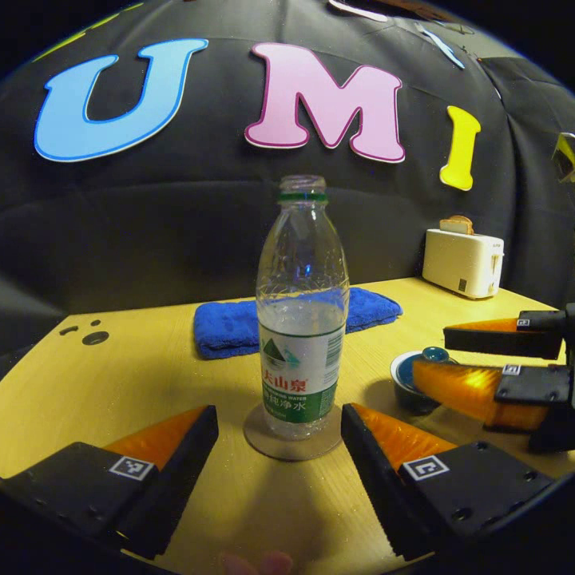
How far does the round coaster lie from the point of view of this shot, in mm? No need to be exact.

161 mm.

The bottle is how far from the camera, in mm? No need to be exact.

123 mm.

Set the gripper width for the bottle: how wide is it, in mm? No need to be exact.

48 mm.

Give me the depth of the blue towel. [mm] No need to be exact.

340 mm.

